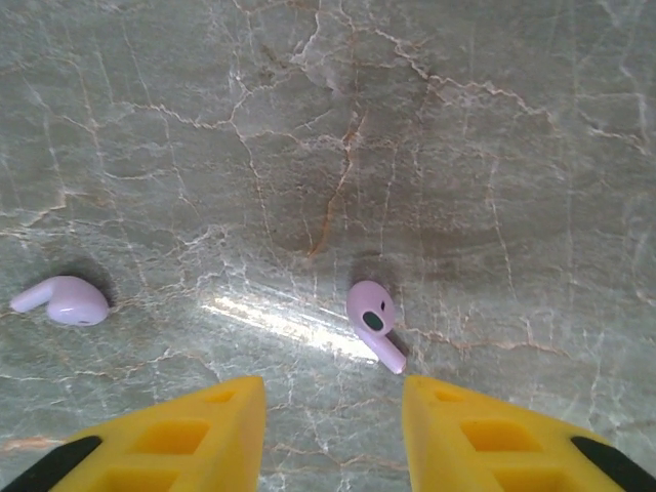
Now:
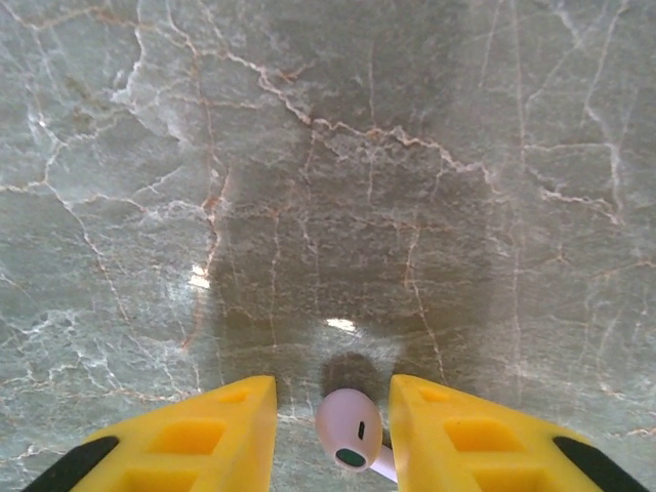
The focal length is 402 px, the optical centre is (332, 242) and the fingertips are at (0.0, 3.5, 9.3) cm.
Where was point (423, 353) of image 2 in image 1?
[496, 262]
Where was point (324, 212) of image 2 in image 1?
[430, 144]
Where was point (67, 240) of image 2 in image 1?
[236, 166]
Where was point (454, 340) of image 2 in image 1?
[521, 251]
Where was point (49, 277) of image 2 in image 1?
[216, 196]
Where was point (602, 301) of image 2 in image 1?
[635, 218]
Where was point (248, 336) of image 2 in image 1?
[361, 247]
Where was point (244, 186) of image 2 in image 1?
[375, 124]
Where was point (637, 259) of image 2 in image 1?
out of view
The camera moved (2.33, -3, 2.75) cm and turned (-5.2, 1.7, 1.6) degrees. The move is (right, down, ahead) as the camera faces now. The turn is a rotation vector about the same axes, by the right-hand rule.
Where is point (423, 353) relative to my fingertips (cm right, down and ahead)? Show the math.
Match in image 1: (496, 262)
Lens distortion: small
Corrected for the turn = (496, 262) rotated by (5.2, -1.7, -1.6) degrees = (482, 221)
Disparity in y = 221 − 353 = -132 px
Pixels from centre = 221 − 242 = -21 px
Depth = (focal length × move down − pixels from centre × move ahead) ÷ disparity = (402 × (-3) − (-21) × 2.75) ÷ (-132) = (-1206 − (-57.75)) ÷ (-132) = -1148.25 ÷ (-132) = 8.7 cm
Right of the camera = (x − centre x) × depth ÷ focal length = (423 − 332) × 8.7 ÷ 402 = 2.0 cm
Down from the camera = (y − centre y) × depth ÷ focal length = (353 − 242) × 8.7 ÷ 402 = 2.4 cm
Offset = (right, down, depth) − fingertips = (2.0, 2.4, 8.7) − (0.0, 3.5, 9.3) = (2.0, -1.1, -0.6) cm
Between the fingers? maybe
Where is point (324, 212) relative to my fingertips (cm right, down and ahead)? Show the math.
Match in image 1: (430, 144)
Lens distortion: small
Corrected for the turn = (430, 144) rotated by (5.2, -1.7, -1.6) degrees = (417, 103)
Disparity in y = 103 − 212 = -109 px
Pixels from centre = 103 − 242 = -139 px
Depth = (focal length × move down − pixels from centre × move ahead) ÷ disparity = (402 × (-3) − (-139) × 2.75) ÷ (-109) = (-1206 − (-382.25)) ÷ (-109) = -823.75 ÷ (-109) = 7.6 cm
Right of the camera = (x − centre x) × depth ÷ focal length = (324 − 332) × 7.6 ÷ 402 = -0.2 cm
Down from the camera = (y − centre y) × depth ÷ focal length = (212 − 242) × 7.6 ÷ 402 = -0.6 cm
Offset = (right, down, depth) − fingertips = (-0.2, -0.6, 7.6) − (0.0, 3.5, 9.3) = (-0.2, -4.1, -1.7) cm
Between the fingers? no
